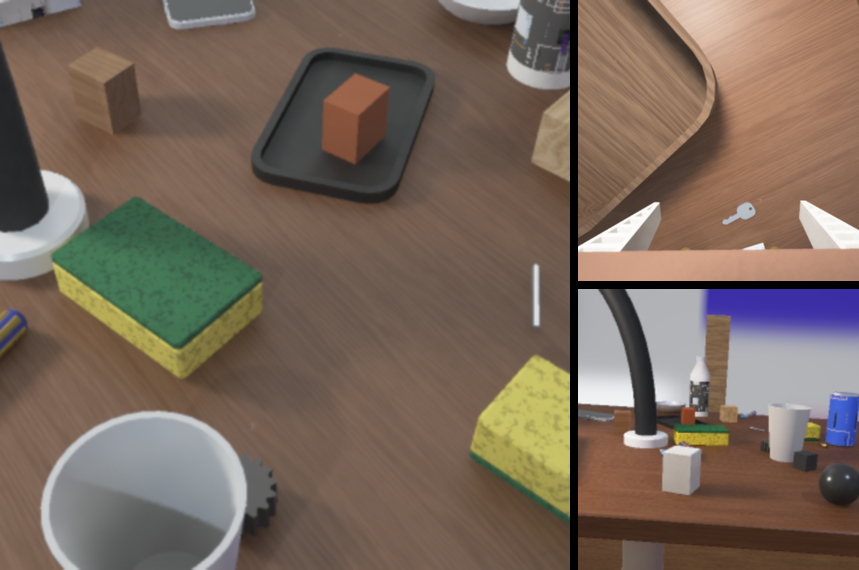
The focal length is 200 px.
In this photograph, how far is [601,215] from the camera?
0.17 meters

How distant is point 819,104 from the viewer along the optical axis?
0.20 meters

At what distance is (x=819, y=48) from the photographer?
0.19m

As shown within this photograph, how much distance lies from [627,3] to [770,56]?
140mm

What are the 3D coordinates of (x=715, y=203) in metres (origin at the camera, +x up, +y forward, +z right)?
(-0.073, 0.228, -0.003)

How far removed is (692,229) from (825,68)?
23.1cm

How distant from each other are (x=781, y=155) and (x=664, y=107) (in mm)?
134

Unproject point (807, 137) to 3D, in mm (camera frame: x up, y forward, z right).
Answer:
(3, 206, 96)

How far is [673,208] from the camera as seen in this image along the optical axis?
231mm

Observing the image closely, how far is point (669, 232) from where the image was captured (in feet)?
0.78

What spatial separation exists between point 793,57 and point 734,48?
0.194 ft

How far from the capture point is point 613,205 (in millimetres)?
171

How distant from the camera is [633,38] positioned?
0.19 meters

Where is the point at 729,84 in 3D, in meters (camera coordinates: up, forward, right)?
(0.057, 0.197, 0.011)

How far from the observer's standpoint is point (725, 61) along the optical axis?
193mm

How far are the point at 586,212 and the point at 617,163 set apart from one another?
58 mm

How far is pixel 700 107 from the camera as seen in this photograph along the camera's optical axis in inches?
7.90
